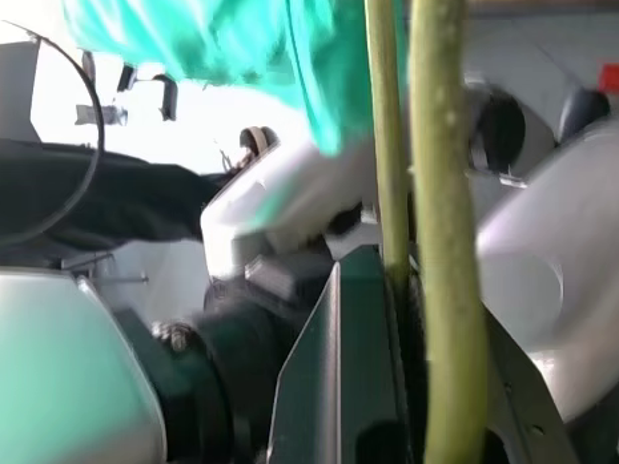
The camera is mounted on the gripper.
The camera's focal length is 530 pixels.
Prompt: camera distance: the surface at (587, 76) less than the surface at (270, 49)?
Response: No

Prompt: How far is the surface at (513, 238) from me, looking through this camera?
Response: The distance from the camera to the surface at (513, 238) is 242 mm.

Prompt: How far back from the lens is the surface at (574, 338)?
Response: The surface at (574, 338) sits 212 mm from the camera.

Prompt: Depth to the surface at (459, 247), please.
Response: In this image, the depth of the surface at (459, 247) is roughly 60 mm.

